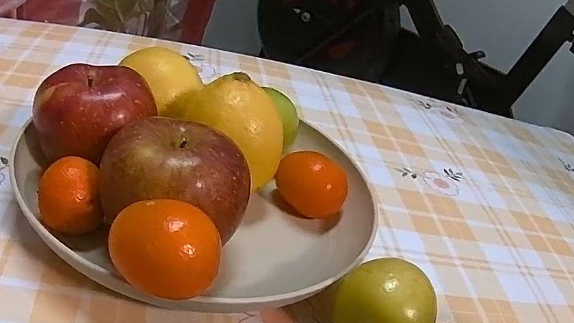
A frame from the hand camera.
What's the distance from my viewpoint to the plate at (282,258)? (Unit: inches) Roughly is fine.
10 in.
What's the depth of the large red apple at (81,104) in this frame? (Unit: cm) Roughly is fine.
22 cm.
